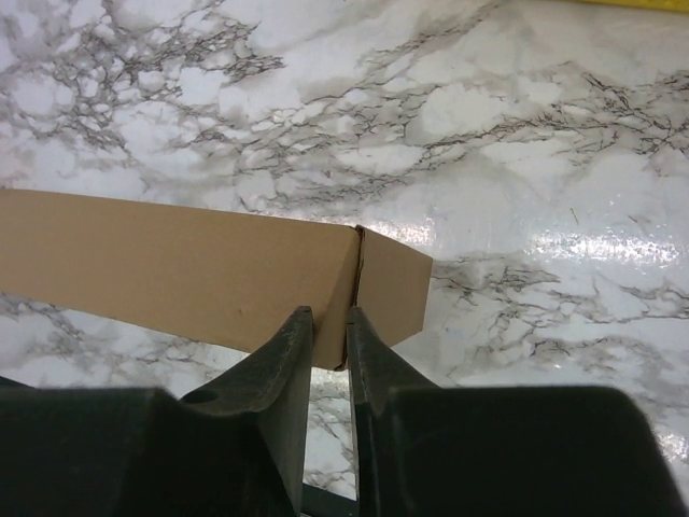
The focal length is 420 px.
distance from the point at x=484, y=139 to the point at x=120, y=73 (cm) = 41.1
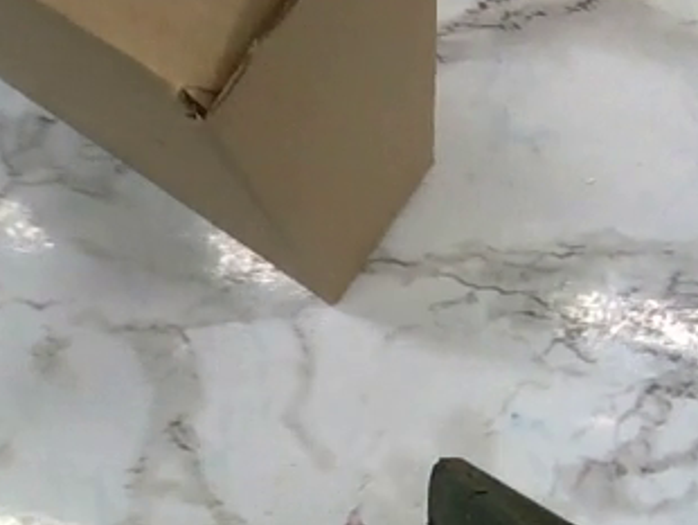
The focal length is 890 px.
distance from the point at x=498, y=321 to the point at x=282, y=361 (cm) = 7.4
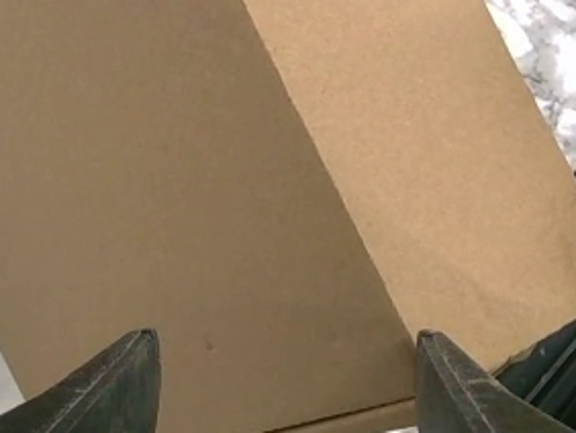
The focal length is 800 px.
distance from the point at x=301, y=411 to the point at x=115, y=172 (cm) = 7.3
